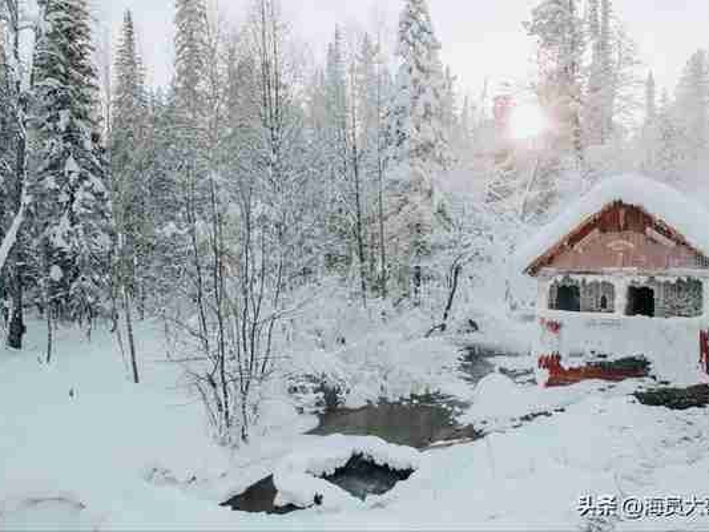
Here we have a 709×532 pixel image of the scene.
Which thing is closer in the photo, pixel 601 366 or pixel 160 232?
pixel 601 366

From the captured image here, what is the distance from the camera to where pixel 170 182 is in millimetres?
23871

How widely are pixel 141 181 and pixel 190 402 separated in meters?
10.1

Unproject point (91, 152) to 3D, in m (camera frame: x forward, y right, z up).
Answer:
(21.62, -11.49, 4.96)

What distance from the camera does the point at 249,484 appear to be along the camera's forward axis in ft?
36.6

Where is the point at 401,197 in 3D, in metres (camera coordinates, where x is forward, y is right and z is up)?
(22.88, 2.10, 3.10)

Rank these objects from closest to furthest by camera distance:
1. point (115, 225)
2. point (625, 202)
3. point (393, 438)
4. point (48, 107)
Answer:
1. point (625, 202)
2. point (393, 438)
3. point (115, 225)
4. point (48, 107)

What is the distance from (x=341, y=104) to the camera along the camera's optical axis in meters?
23.4

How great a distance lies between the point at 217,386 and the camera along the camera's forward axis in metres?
14.3

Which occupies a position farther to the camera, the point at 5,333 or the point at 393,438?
the point at 5,333

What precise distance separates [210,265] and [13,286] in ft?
27.8

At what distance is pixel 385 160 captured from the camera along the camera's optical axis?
23660 millimetres

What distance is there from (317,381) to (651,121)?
47.9 meters

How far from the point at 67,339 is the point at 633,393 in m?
22.0

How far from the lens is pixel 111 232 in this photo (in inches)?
763

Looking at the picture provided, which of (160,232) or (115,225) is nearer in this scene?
(115,225)

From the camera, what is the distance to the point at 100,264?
2094 cm

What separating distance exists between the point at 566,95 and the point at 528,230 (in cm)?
638

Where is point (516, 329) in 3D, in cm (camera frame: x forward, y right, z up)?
(2503, 799, -312)

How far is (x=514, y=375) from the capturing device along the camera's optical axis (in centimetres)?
1834

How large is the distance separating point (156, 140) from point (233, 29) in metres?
11.0

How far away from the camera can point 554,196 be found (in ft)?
75.9

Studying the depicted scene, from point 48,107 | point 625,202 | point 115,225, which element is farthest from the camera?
point 48,107
